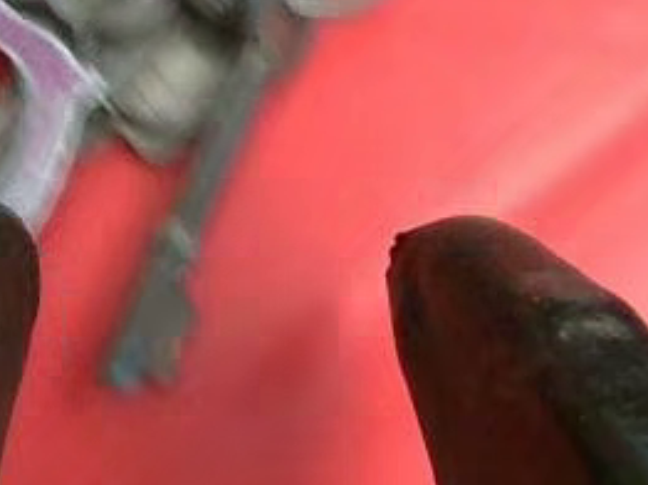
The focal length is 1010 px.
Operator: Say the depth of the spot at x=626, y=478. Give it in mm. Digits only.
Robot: 64
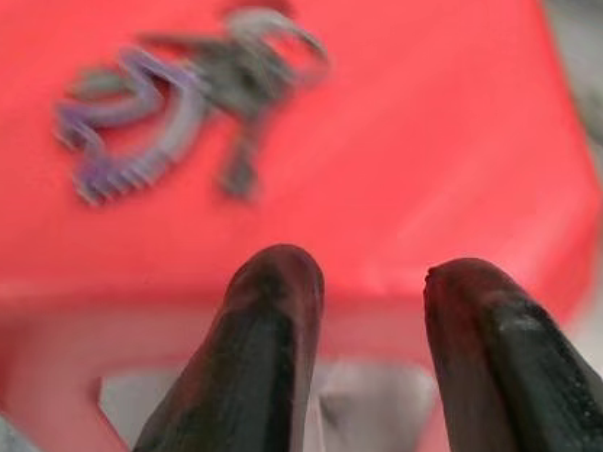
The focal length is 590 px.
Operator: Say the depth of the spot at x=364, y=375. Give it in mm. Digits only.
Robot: 610
